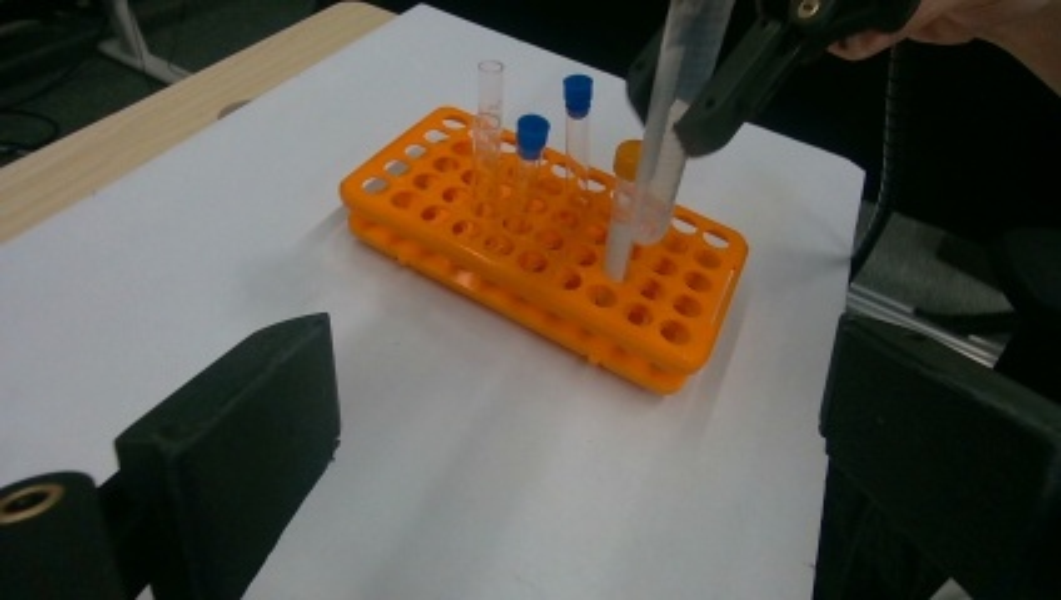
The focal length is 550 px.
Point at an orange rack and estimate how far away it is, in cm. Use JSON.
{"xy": [521, 263], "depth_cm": 32.2}
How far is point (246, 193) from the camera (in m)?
0.39
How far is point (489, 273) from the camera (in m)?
0.32
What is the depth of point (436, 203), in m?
0.34
